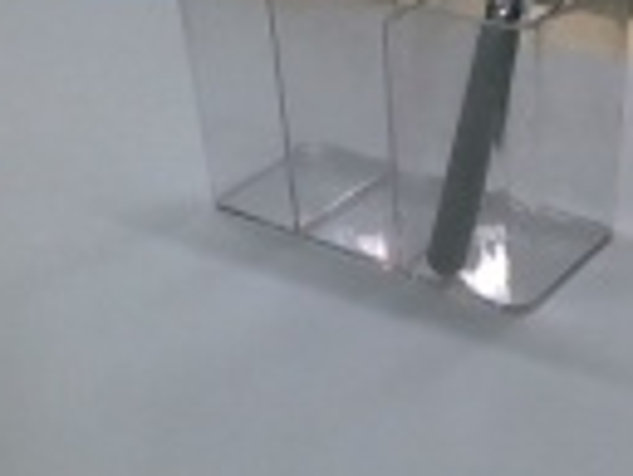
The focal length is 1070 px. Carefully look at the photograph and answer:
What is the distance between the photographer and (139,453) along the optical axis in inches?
10.44

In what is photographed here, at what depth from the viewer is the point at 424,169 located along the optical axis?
0.974ft

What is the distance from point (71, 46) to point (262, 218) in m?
0.219

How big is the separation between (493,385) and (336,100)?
3.65 inches

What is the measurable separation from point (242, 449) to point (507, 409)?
6.7 centimetres

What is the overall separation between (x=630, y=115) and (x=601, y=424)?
18.0cm

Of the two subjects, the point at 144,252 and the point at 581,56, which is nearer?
the point at 581,56

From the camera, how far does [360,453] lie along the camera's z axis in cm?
25.8

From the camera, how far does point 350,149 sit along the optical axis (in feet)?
1.025

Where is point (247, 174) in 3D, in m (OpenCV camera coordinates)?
(-0.023, -0.020, 0.351)

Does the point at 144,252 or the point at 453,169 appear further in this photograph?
the point at 144,252

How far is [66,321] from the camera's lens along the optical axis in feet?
1.049

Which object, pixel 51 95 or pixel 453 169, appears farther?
pixel 51 95

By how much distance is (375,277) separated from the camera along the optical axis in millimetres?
325

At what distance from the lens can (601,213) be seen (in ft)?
1.054

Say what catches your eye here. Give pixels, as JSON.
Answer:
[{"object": "dark makeup brush", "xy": [502, 22]}, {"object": "clear plastic organizer", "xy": [395, 76]}]

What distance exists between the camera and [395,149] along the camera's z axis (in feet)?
0.986

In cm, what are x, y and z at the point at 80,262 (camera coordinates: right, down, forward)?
(-7.7, 0.8, 34.9)
